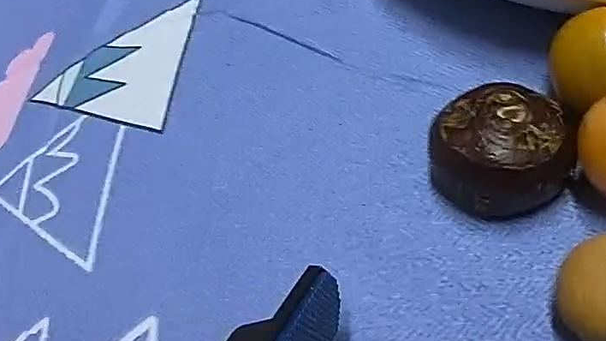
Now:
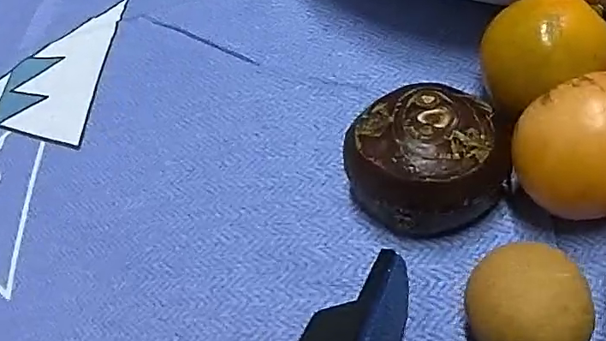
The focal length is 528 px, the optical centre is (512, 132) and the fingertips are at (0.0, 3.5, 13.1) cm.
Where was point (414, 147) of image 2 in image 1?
[495, 139]
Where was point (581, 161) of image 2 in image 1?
out of view
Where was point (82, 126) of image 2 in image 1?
[164, 112]
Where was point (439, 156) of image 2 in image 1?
[517, 147]
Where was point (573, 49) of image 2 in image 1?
out of view
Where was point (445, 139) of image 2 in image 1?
[522, 132]
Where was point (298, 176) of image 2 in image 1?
[380, 163]
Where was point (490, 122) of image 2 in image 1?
[560, 119]
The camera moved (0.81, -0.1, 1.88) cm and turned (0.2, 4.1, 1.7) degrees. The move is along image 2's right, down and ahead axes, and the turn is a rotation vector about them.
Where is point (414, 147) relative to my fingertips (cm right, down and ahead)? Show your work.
Match in image 1: (495, 139)
Lens distortion: small
With the camera's turn undone = (495, 139) rotated by (-0.2, -4.1, -1.7) degrees = (457, 142)
Parallax in x = 457 - 414 = 43 px
Pixels from centre = 457 - 512 = -55 px
Depth = (focal length × move right - pixels from centre × move ahead) / parallax = (528 × 0.81 - (-55) × 1.88) / 43 = (427.68 - (-103.4)) / 43 = 531.08 / 43 = 12.4 cm
Right of the camera = (x - centre x) × depth / focal length = (414 - 512) × 12.4 / 528 = -2.3 cm
Down from the camera = (y - centre y) × depth / focal length = (147 - 132) × 12.4 / 528 = 0.4 cm
Offset = (right, down, depth) - fingertips = (-2.3, 0.4, 12.4) - (0.0, 3.5, 13.1) = (-2.3, -3.1, -0.7) cm
Between the fingers? no
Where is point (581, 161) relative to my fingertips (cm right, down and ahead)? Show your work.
Match in image 1: out of view, so can't triangulate
Depth by eye ≈ 11.6 cm
Right of the camera = (x - centre x) × depth / focal length = (581 - 512) × 11.6 / 528 = 1.5 cm
Down from the camera = (y - centre y) × depth / focal length = (161 - 132) × 11.6 / 528 = 0.6 cm
Offset = (right, down, depth) - fingertips = (1.5, 0.6, 11.6) - (0.0, 3.5, 13.1) = (1.5, -2.9, -1.5) cm
Between the fingers? no
